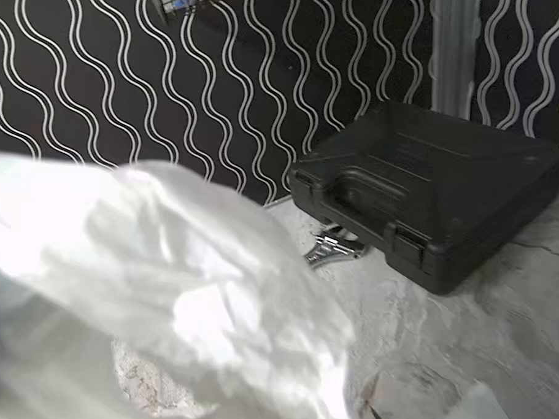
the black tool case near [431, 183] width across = 226 millimeters
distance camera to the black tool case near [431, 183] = 430 millimeters
